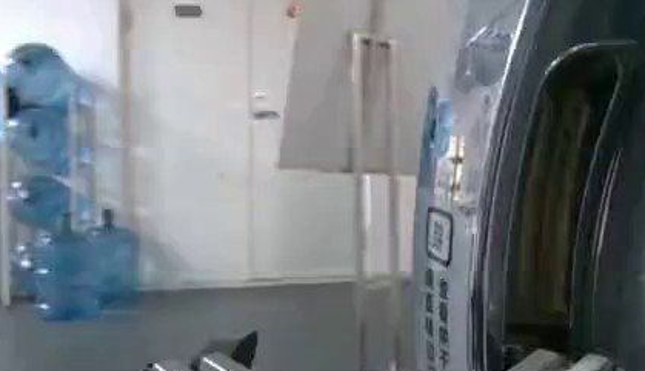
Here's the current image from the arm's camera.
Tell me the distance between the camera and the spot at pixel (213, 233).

Depth: 3.20 m.

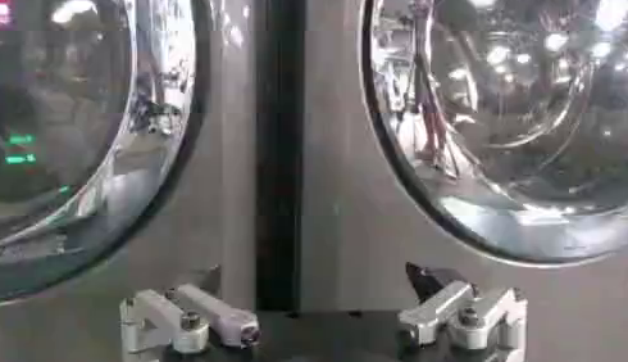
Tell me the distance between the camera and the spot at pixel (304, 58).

Depth: 0.54 m.

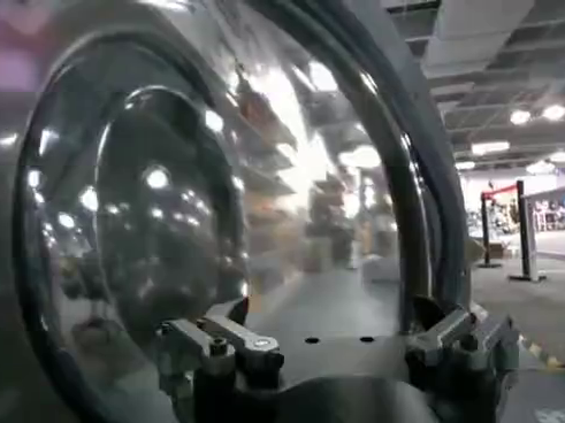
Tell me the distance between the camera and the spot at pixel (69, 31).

Depth: 0.39 m.

